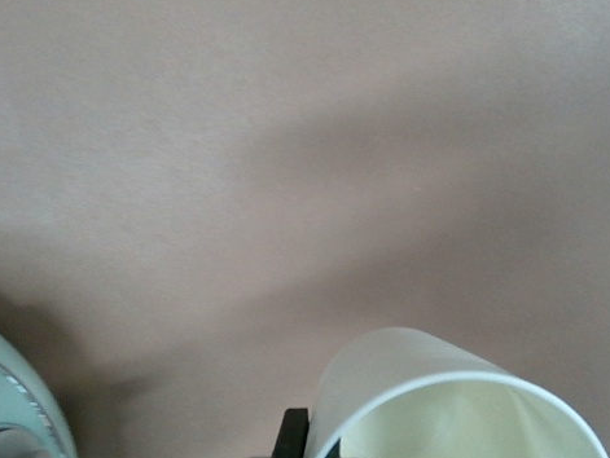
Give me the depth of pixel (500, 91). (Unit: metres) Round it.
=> 0.27 metres
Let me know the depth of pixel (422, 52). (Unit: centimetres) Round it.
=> 27 centimetres
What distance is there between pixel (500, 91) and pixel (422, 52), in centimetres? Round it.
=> 5 centimetres
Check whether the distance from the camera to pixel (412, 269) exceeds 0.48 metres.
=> nope
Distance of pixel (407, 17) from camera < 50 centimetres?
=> yep
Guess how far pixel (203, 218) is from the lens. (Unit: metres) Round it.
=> 0.28 metres
